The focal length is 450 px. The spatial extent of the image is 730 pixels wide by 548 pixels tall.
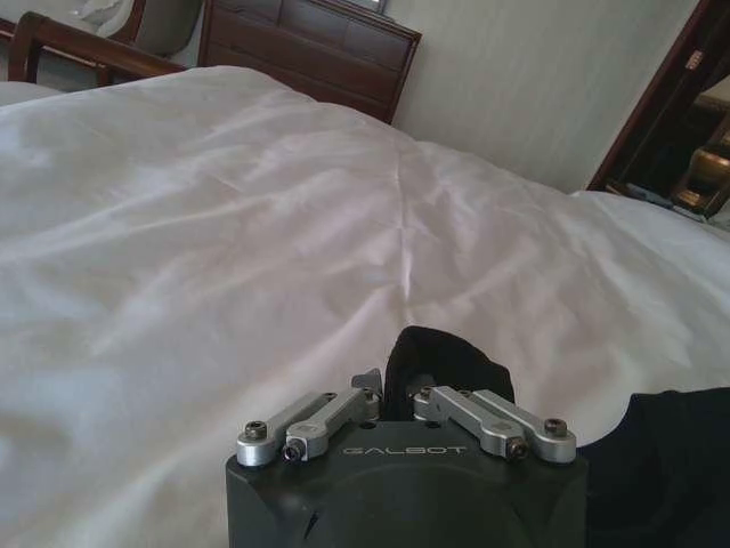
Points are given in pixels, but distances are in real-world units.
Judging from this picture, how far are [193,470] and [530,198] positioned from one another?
3.177 feet

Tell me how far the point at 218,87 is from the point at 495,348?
0.78m

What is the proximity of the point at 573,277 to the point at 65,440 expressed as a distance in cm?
63.4

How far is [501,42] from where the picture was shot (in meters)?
2.86

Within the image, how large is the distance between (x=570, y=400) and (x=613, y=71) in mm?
3257

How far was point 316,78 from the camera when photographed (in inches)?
99.21

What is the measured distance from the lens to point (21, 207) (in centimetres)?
35.8

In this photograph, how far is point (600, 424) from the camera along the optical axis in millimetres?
370

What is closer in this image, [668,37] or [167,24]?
[167,24]

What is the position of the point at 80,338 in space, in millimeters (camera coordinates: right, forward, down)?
(-173, 269, 35)

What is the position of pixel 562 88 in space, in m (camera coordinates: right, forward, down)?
(1.305, 2.979, -1.277)

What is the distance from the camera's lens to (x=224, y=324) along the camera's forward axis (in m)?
0.32

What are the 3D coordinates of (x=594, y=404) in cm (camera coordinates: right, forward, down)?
(20.0, 39.3, 11.0)

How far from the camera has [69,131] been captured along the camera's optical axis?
0.49 metres

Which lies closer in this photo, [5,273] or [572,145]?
[5,273]

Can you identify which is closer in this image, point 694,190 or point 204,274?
point 204,274

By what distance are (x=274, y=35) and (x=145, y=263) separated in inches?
97.61

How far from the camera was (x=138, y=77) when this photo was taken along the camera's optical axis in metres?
1.19

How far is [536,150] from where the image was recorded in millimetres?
3175

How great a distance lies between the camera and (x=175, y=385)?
265mm

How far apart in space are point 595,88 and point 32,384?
348.4cm

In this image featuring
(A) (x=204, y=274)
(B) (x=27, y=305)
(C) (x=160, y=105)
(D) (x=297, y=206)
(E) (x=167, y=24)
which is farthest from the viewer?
(E) (x=167, y=24)

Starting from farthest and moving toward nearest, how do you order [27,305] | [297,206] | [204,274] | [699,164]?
[699,164]
[297,206]
[204,274]
[27,305]
